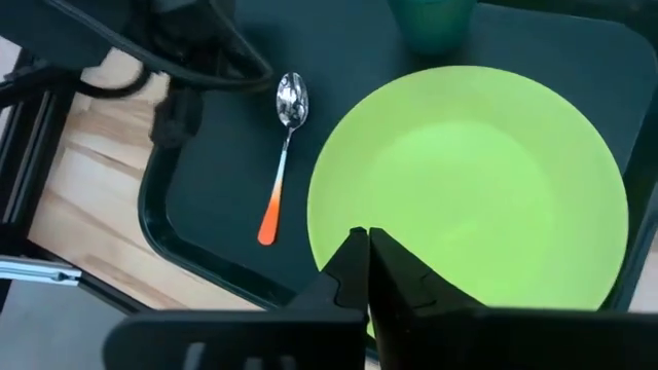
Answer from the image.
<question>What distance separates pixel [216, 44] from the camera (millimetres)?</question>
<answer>approximately 280 millimetres</answer>
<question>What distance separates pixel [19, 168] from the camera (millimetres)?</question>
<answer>approximately 421 millimetres</answer>
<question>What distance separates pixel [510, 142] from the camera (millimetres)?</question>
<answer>approximately 278 millimetres</answer>
